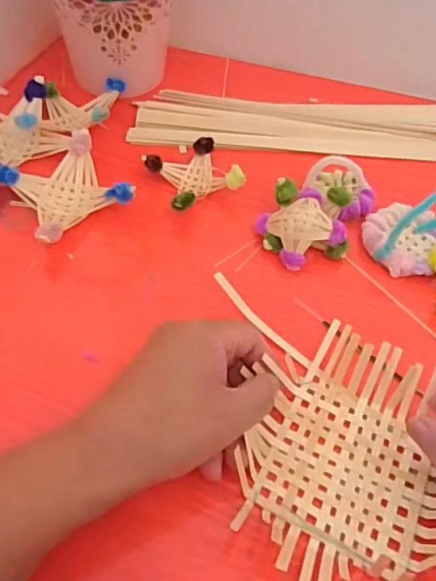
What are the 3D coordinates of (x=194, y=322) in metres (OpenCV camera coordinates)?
(-0.013, 0.017, 0.312)

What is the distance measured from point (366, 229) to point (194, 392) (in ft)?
0.75

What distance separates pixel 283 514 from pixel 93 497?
0.11 metres

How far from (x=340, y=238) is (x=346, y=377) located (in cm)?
10.9

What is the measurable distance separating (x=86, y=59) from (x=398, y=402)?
0.40 m

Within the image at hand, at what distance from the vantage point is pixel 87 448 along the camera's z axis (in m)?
0.27

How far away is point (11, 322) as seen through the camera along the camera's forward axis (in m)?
0.38

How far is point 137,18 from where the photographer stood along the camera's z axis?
0.47m

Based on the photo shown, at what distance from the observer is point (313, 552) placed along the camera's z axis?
308 mm

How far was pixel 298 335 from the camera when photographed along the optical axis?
0.38 meters

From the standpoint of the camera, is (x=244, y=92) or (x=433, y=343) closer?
(x=433, y=343)

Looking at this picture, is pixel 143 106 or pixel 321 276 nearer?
pixel 321 276

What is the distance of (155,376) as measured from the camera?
282mm

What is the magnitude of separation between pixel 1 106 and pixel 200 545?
433 mm

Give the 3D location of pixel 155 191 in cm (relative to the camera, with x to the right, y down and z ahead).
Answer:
(-5.2, -8.4, 45.7)

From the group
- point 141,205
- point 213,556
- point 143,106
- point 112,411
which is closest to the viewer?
point 112,411

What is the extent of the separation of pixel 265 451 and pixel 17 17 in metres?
0.46

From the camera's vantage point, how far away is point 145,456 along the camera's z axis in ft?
0.87

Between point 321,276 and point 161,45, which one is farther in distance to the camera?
point 161,45

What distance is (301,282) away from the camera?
420 millimetres

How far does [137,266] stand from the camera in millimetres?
424

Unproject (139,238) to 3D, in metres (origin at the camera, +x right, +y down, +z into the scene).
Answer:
(-0.062, -0.042, 0.437)

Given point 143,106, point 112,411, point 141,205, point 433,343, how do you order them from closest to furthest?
point 112,411 → point 433,343 → point 141,205 → point 143,106
